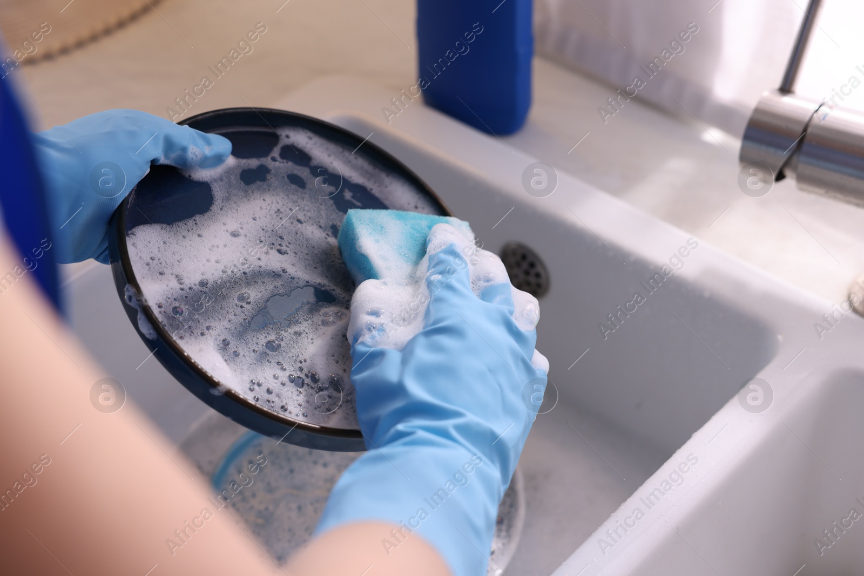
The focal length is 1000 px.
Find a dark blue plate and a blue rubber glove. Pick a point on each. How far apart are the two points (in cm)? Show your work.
Dark blue plate: pixel (272, 276), depth ~ 66.6 cm
Blue rubber glove: pixel (109, 170), depth ~ 64.6 cm
Offset across the image ~ 12.3 cm
Depth offset = 66.6 - 64.6 = 2.0 cm
Total distance = sqrt(offset across the image**2 + depth offset**2) = sqrt(12.3**2 + 2.0**2) = 12.5 cm
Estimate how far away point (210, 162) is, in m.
0.69
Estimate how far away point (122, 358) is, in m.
0.90
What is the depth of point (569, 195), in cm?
89.7
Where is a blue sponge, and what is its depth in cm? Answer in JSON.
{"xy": [387, 241], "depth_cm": 68.1}
